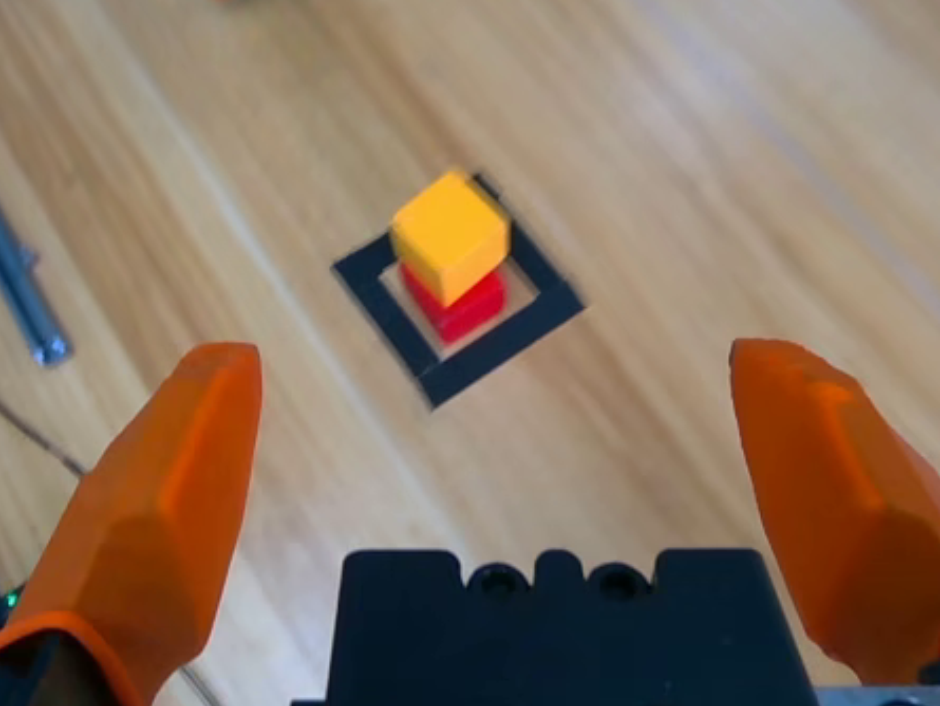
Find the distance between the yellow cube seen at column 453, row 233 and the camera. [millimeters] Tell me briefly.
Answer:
The camera is 380 mm from the yellow cube seen at column 453, row 233.
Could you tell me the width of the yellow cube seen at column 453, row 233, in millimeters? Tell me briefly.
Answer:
Around 51 mm across.
